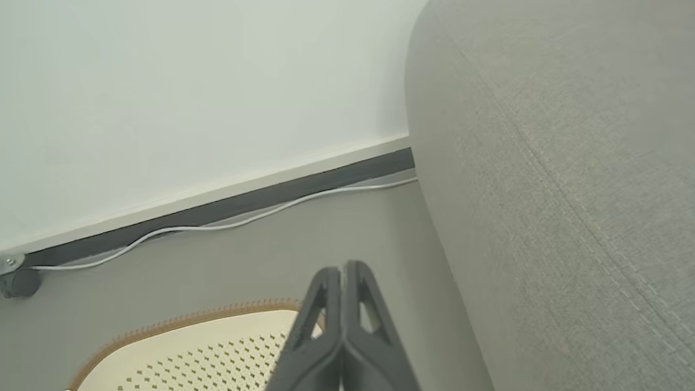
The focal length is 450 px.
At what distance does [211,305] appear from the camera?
27.42 inches

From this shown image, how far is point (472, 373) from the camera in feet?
1.671

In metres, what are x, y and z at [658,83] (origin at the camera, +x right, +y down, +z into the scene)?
(0.161, -0.058, 0.239)

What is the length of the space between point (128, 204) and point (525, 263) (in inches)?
29.94

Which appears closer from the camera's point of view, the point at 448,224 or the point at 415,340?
the point at 448,224

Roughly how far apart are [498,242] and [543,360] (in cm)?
7.7

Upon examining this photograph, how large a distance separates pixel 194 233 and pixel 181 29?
373 mm

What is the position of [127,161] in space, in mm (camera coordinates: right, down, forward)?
(-375, -58, 759)

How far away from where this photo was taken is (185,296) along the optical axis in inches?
28.64

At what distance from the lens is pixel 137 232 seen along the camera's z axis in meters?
0.850

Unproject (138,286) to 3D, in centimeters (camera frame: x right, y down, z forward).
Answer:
(-37.3, 16.0, 77.4)

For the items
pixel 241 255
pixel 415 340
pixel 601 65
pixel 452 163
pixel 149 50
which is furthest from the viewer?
pixel 241 255

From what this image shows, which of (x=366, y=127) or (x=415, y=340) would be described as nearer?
(x=415, y=340)

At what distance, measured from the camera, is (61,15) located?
0.598 m

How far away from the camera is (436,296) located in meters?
0.606

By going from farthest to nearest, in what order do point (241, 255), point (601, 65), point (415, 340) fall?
point (241, 255) > point (415, 340) > point (601, 65)

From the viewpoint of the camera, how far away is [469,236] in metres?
0.344

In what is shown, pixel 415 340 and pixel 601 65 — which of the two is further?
pixel 415 340

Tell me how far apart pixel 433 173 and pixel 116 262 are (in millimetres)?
674

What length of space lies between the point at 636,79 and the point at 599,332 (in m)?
0.140

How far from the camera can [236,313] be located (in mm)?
473

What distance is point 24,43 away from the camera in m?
0.613

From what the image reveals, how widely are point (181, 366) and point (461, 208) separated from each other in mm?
377
